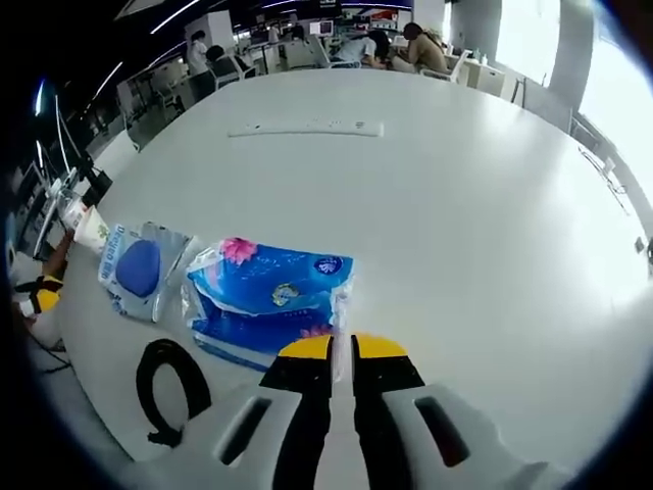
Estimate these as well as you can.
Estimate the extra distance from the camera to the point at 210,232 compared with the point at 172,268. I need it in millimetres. I'd say 32 mm.
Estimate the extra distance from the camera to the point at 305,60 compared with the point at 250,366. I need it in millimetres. I'd say 3595 mm.
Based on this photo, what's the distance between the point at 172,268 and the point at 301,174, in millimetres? It comes to 193 mm.
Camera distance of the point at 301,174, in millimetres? Estimated at 262 mm.
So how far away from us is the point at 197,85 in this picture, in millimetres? Approximately 2219 mm.
